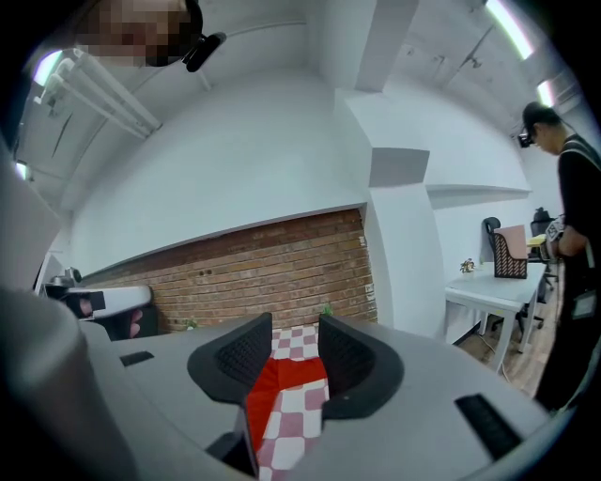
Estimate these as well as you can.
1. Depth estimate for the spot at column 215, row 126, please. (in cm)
82.4
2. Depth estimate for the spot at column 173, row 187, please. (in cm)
80.0
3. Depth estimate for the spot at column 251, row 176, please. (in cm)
77.7
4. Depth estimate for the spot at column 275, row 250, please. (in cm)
87.9
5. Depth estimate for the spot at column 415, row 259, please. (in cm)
63.9
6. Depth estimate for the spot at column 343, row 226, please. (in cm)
87.1
